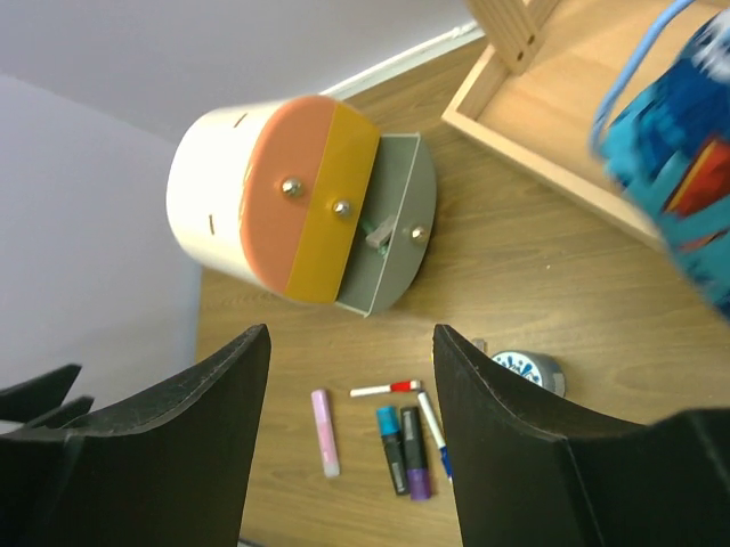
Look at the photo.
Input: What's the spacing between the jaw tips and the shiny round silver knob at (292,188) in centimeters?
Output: 33.2 centimeters
